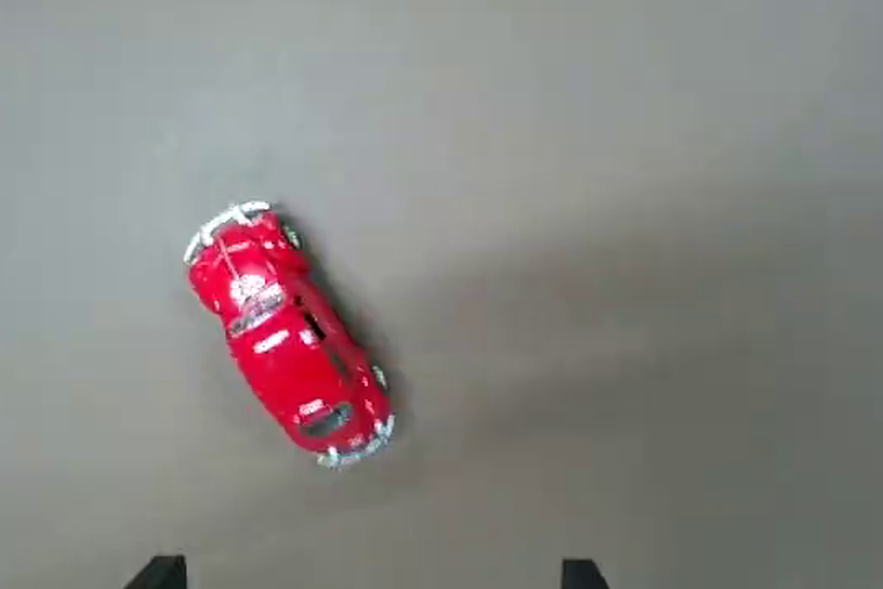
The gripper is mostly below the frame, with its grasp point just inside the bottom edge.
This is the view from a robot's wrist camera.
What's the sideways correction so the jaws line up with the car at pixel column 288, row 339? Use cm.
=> 4.2 cm left.
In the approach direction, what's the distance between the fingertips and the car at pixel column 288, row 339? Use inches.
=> 3.9 in.
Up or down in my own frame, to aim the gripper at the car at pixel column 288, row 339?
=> Up.
